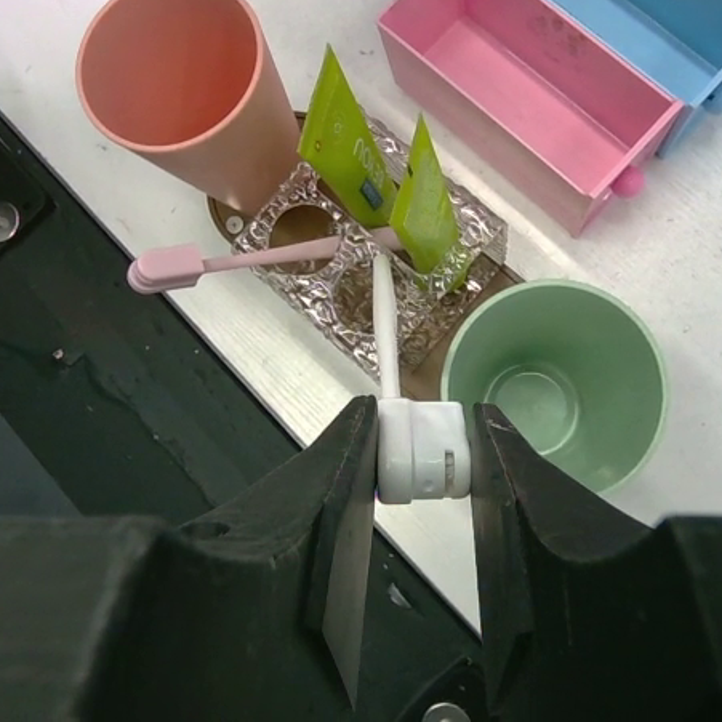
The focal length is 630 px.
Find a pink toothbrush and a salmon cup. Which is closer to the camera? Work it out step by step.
Pink toothbrush: pixel (191, 266), depth ~ 27.1 cm
Salmon cup: pixel (184, 66), depth ~ 33.4 cm
Depths: 27.1 < 33.4
Closer to the camera: pink toothbrush
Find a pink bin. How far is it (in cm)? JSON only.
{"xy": [519, 84], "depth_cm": 42.3}
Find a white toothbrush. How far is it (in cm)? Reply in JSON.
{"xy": [388, 314], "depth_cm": 20.5}
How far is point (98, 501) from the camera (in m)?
0.410
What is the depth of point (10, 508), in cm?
41.8
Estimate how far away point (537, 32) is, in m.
0.384
